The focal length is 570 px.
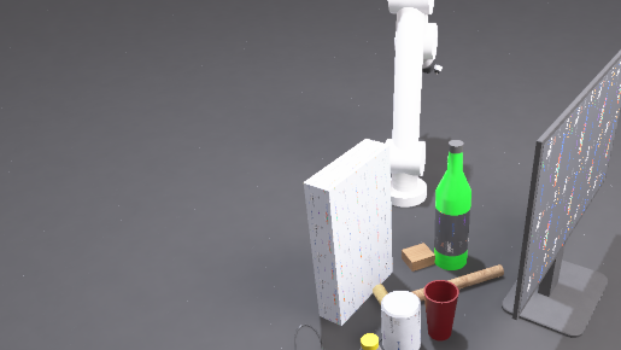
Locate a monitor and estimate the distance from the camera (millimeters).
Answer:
[563,203], 948 millimeters

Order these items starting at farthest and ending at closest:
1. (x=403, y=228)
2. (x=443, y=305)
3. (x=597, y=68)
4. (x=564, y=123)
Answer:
(x=597, y=68) → (x=403, y=228) → (x=443, y=305) → (x=564, y=123)

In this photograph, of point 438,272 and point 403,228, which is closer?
point 438,272

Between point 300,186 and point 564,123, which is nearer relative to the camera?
point 564,123

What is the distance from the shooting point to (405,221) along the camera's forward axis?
143.5cm

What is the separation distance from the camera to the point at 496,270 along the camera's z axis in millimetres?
1196

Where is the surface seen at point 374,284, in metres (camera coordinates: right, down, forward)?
(0.137, 0.235, 1.207)

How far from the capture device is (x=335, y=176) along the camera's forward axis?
1.018 m

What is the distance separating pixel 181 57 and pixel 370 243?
6.147 feet

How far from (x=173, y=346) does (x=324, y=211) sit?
0.423 meters

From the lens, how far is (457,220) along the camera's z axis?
46.52 inches

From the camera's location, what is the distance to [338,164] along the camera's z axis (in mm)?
1056

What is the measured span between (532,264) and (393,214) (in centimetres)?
60.6

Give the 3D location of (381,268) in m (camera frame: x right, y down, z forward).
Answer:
(0.154, 0.203, 1.216)

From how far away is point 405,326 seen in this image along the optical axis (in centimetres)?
100.0

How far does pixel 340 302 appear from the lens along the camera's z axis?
3.636ft

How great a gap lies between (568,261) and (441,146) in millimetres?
635

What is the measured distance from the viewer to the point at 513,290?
115.6cm
